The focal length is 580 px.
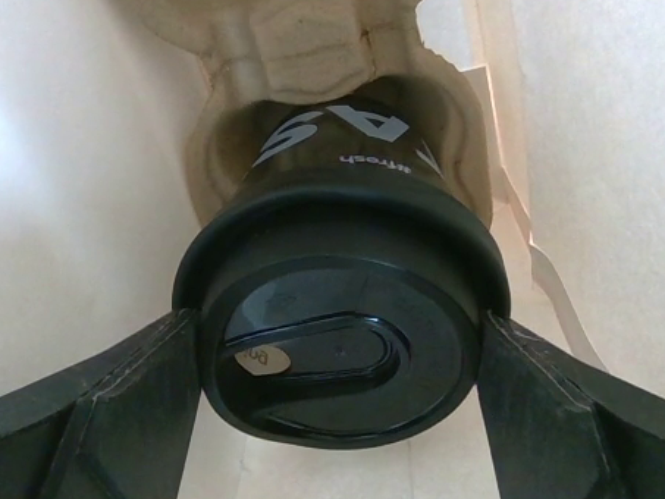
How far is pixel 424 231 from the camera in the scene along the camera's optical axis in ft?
0.422

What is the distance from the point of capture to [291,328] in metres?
0.127

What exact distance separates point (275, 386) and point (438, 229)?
0.054m

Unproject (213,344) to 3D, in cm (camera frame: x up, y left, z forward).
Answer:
(-2.1, 2.6, 12.8)

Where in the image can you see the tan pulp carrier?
(300, 34)

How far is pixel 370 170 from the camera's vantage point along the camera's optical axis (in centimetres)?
13.4

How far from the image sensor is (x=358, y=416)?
0.144 meters

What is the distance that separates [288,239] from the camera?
0.399ft

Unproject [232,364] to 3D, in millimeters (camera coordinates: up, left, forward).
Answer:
(-27, 23, 136)

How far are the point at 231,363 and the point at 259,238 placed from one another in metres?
0.031

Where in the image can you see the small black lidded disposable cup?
(341, 269)

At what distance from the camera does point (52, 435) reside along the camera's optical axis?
7.5 centimetres

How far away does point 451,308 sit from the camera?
4.82 inches

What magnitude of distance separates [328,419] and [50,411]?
8.1 centimetres

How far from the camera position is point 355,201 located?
126 millimetres

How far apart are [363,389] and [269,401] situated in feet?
0.075
